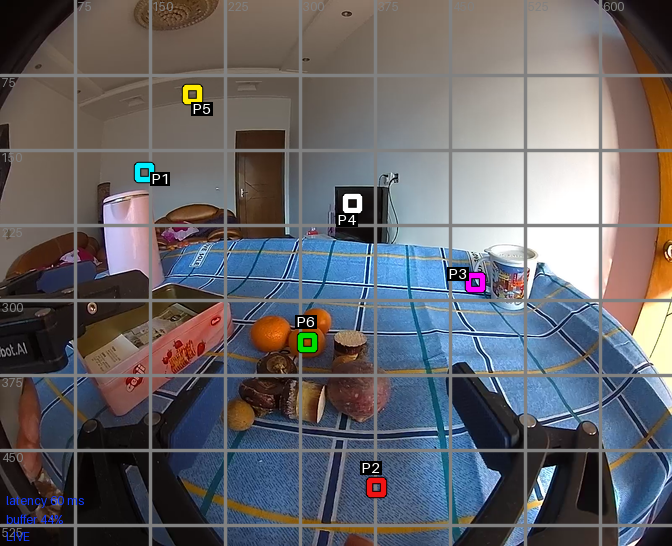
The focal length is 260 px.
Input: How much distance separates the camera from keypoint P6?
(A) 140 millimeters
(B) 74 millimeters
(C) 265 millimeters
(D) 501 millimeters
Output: (C) 265 millimeters
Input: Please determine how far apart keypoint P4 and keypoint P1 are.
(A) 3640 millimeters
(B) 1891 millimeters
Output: (A) 3640 millimeters
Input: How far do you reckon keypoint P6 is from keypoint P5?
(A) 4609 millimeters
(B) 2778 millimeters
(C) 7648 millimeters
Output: (A) 4609 millimeters
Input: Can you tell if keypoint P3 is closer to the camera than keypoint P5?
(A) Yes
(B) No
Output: (A) Yes
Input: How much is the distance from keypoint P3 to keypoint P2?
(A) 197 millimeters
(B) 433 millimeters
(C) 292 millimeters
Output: (B) 433 millimeters
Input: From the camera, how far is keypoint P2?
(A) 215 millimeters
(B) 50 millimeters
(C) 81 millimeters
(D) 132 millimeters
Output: (D) 132 millimeters
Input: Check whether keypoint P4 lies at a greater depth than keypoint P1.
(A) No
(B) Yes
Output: (A) No
